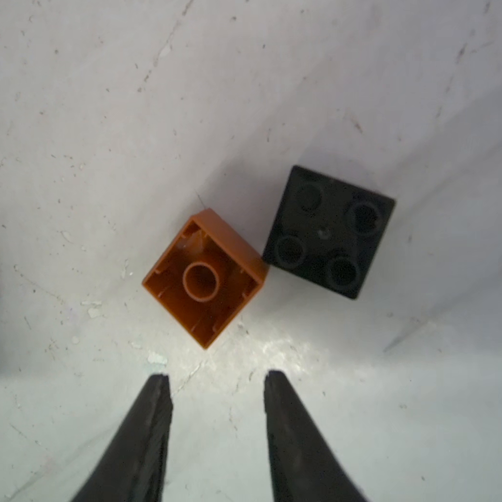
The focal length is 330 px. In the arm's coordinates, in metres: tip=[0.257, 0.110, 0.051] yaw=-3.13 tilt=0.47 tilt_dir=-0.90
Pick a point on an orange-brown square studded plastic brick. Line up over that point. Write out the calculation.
Orange-brown square studded plastic brick: at (208, 275)
Spot straight below the gripper: (245, 328)
Error right in the picture ~ -0.011 m
Error up in the picture ~ 0.025 m
Picture right, in the arm's axes = (cos(yaw), sin(yaw)) = (cos(-3.13), sin(-3.13)) = (-1.000, -0.012)
Picture up, in the arm's axes = (-sin(yaw), cos(yaw)) = (0.012, -1.000)
Move = error right * picture right + error up * picture up = -0.011 * (-1.000, -0.012) + 0.025 * (0.012, -1.000) = (0.011, -0.025) m
Goal = tip + move = (0.257, 0.110) + (0.011, -0.025) = (0.268, 0.085) m
Distance to move = sqrt(0.011**2 + (-0.025)**2) = 0.027 m
Lined up to begin with (within 0.02 m)? 0.027 >= 0.02, so no
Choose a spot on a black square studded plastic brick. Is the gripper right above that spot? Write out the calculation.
Black square studded plastic brick: at (331, 220)
Spot straight below the gripper: (245, 328)
Error right in the picture ~ 0.031 m
Error up in the picture ~ 0.046 m
Picture right, in the arm's axes = (cos(yaw), sin(yaw)) = (cos(-3.13), sin(-3.13)) = (-1.000, -0.012)
Picture up, in the arm's axes = (-sin(yaw), cos(yaw)) = (0.012, -1.000)
Move = error right * picture right + error up * picture up = 0.031 * (-1.000, -0.012) + 0.046 * (0.012, -1.000) = (-0.030, -0.046) m
Goal = tip + move = (0.257, 0.110) + (-0.030, -0.046) = (0.227, 0.064) m
Distance to move = sqrt((-0.030)**2 + (-0.046)**2) = 0.055 m
Lined up (within 0.02 m)? 0.055 >= 0.02, so no
